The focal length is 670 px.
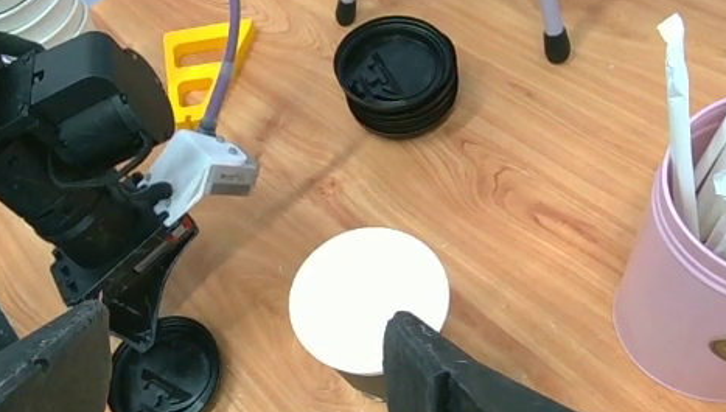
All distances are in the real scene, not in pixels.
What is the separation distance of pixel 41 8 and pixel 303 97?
0.770 ft

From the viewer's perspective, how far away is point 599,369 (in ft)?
1.45

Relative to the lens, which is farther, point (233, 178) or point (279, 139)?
point (279, 139)

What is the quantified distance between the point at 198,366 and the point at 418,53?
0.30 metres

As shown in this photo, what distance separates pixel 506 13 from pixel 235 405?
41.0 cm

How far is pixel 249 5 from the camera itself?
2.290 feet

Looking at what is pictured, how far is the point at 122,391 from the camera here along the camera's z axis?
1.561 ft

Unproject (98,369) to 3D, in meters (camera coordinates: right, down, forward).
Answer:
(-0.055, 0.034, 0.131)

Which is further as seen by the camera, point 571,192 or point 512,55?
point 512,55

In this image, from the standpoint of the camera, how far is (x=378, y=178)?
1.808ft

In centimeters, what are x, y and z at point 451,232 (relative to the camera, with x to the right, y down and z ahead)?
(6.4, 2.0, 51.3)

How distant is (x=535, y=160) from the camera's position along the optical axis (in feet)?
1.75

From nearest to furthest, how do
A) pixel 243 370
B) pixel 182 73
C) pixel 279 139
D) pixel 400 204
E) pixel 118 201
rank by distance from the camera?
pixel 118 201
pixel 243 370
pixel 400 204
pixel 279 139
pixel 182 73

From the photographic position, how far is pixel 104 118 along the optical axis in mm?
337

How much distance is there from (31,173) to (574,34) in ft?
1.48

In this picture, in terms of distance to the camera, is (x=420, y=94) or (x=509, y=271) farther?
(x=420, y=94)

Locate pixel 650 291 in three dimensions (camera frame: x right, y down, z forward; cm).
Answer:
(14.9, 4.6, 37.2)

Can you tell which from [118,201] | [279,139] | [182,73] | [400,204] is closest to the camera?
[118,201]

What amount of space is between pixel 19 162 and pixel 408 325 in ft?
0.95

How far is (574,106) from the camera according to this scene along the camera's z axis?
55.4 centimetres

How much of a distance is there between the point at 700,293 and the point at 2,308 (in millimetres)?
523

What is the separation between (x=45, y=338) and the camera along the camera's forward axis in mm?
110

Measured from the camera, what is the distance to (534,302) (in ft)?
1.55
